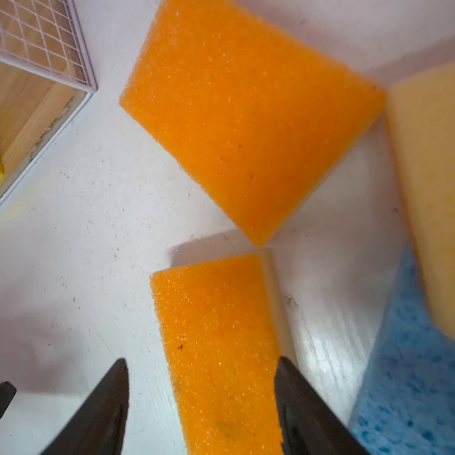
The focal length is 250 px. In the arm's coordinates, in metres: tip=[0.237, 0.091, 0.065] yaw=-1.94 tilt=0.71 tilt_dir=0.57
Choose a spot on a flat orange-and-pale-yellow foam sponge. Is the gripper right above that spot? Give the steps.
Flat orange-and-pale-yellow foam sponge: pixel (218, 355)
Spot straight below the gripper: (233, 336)
Offset right in the image ~ -0.008 m
Offset up in the image ~ -0.012 m
Image right, in the arm's axes = (cos(yaw), sin(yaw)) = (cos(-1.94), sin(-1.94)) = (-0.361, -0.933)
Image up, in the arm's axes = (-sin(yaw), cos(yaw)) = (0.933, -0.361)
Move = offset right * image right + offset up * image up = -0.008 * (-0.361, -0.933) + (-0.012) * (0.933, -0.361) = (-0.008, 0.012) m
Target = tip + move = (0.237, 0.091) + (-0.008, 0.012) = (0.229, 0.103) m
Length of the move = sqrt((-0.008)**2 + 0.012**2) = 0.014 m
Lined up (within 0.02 m)? 0.014 < 0.02, so yes
